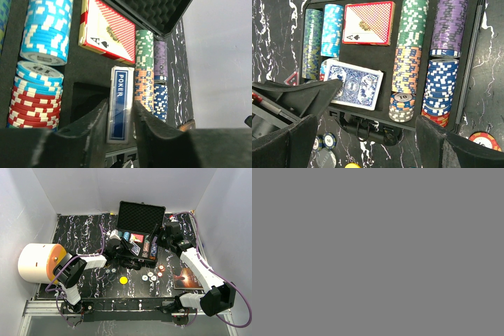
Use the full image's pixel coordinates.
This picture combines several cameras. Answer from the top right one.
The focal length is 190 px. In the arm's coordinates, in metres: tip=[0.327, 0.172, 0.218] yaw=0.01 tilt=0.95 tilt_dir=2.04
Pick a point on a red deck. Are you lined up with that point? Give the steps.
Red deck: pixel (368, 22)
Where the gripper would land if lowered straight down: (421, 104)
Error right in the image: about -0.085 m
Error up in the image: about 0.131 m
Image right, in the arm's axes = (cos(yaw), sin(yaw)) = (cos(0.01), sin(0.01)) = (1.000, 0.010)
Image up, in the arm's axes = (-sin(yaw), cos(yaw)) = (-0.010, 1.000)
Move = error right * image right + error up * image up = -0.085 * (1.000, 0.010) + 0.131 * (-0.010, 1.000) = (-0.086, 0.130) m
Target = tip + move = (0.327, 0.172) + (-0.086, 0.130) = (0.241, 0.302) m
Length of the move = sqrt((-0.086)^2 + 0.130^2) = 0.156 m
Lined up (within 0.02 m)? 0.156 >= 0.02, so no
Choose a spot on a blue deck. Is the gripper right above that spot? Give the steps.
Blue deck: pixel (353, 86)
Where the gripper would land if lowered straight down: (421, 104)
Error right in the image: about -0.113 m
Error up in the image: about 0.027 m
Image right, in the arm's axes = (cos(yaw), sin(yaw)) = (cos(0.01), sin(0.01)) = (1.000, 0.010)
Image up, in the arm's axes = (-sin(yaw), cos(yaw)) = (-0.010, 1.000)
Move = error right * image right + error up * image up = -0.113 * (1.000, 0.010) + 0.027 * (-0.010, 1.000) = (-0.113, 0.026) m
Target = tip + move = (0.327, 0.172) + (-0.113, 0.026) = (0.214, 0.198) m
Length of the move = sqrt((-0.113)^2 + 0.026^2) = 0.116 m
Lined up (within 0.02 m)? 0.116 >= 0.02, so no
